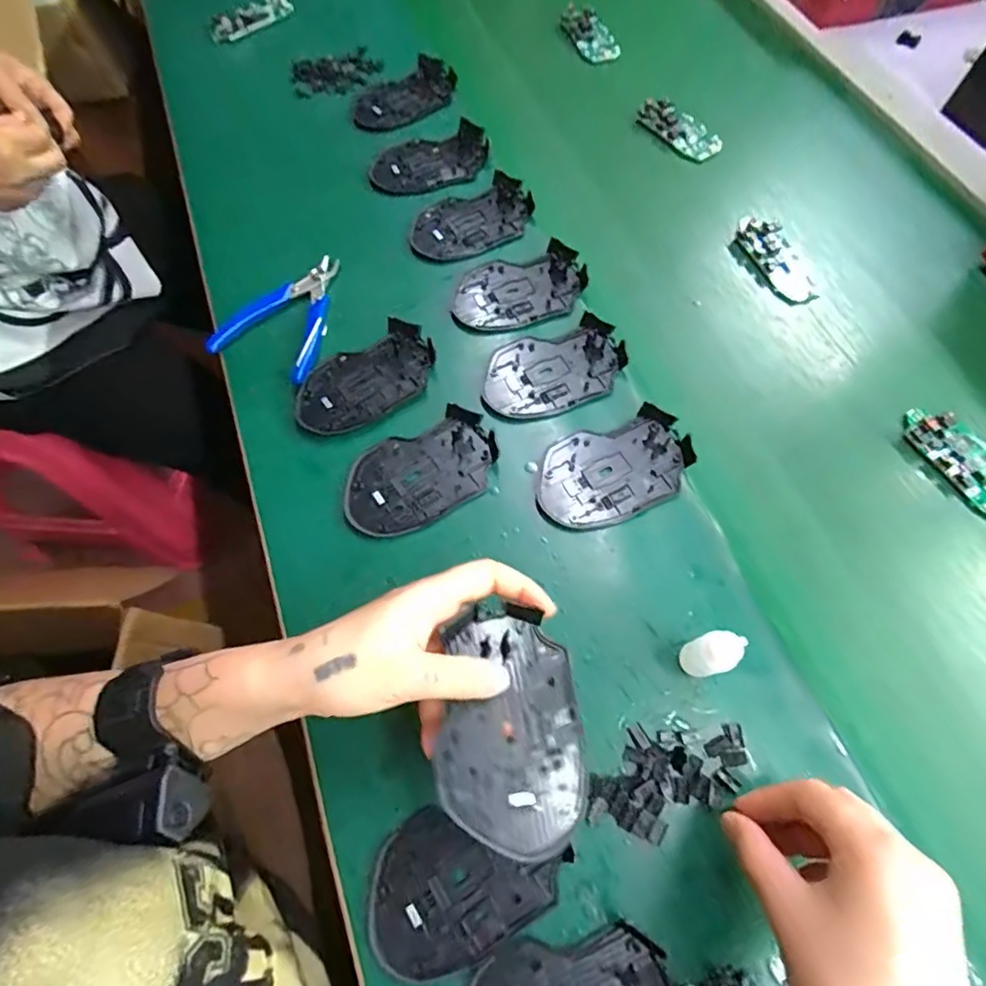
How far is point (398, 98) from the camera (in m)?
0.576
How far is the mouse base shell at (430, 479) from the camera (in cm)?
40.6
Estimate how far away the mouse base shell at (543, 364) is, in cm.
43.9
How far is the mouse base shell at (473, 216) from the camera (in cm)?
50.9
